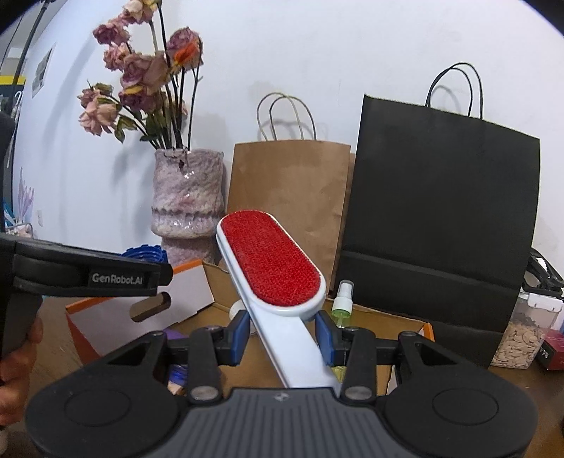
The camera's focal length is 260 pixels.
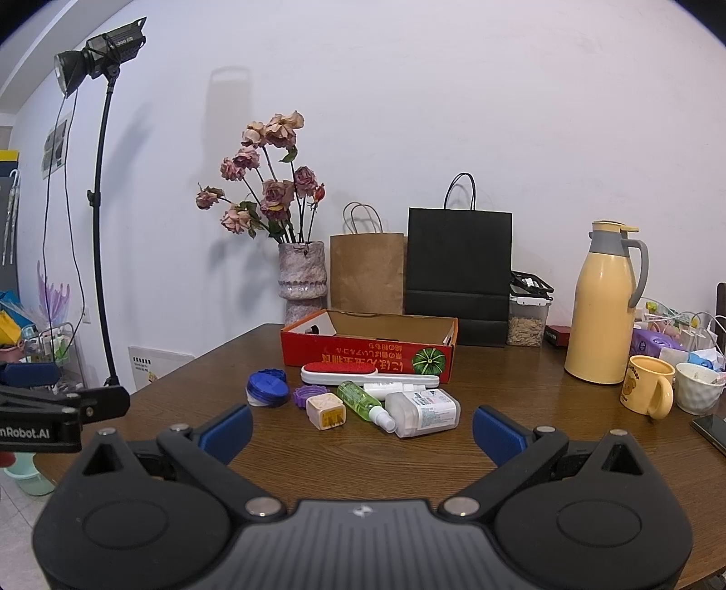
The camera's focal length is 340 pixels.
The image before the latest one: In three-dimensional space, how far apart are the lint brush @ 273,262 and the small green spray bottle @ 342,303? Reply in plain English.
Approximately 14.8 centimeters.
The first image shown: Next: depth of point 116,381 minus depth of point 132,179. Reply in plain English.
Something like -54.2 centimeters.
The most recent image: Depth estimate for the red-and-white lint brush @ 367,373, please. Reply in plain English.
I'd estimate 56.9 centimeters.
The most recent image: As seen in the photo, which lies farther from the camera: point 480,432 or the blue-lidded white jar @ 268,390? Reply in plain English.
Farther: the blue-lidded white jar @ 268,390
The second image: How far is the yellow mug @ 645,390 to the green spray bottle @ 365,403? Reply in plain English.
Close to 46.2 centimeters.
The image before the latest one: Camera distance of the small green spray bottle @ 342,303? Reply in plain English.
It's roughly 28.5 centimeters from the lens.
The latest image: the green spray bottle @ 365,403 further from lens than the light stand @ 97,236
No
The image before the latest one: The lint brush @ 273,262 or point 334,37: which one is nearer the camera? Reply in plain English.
That would be the lint brush @ 273,262.
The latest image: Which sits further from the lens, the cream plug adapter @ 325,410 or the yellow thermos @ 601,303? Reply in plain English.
The yellow thermos is the more distant one.
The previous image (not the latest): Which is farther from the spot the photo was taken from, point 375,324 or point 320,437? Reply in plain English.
Point 375,324 is the more distant one.
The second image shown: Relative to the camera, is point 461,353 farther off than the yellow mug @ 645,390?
Yes
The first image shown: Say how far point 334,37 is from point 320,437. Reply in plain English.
Just about 52.5 centimeters.
